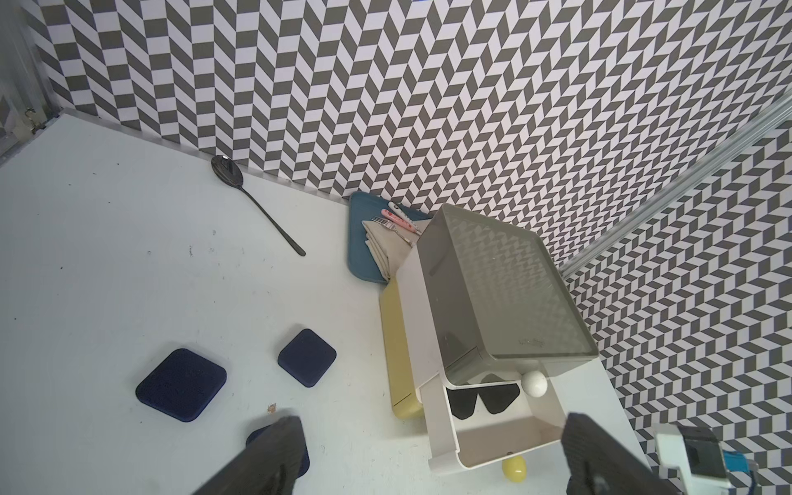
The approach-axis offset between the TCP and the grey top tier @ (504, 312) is 20.0 cm.
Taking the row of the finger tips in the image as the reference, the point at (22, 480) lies below it.
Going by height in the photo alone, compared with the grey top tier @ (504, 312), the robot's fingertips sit lower.
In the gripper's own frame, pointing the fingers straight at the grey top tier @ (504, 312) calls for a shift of 9.7 cm to the right and 10.0 cm down.
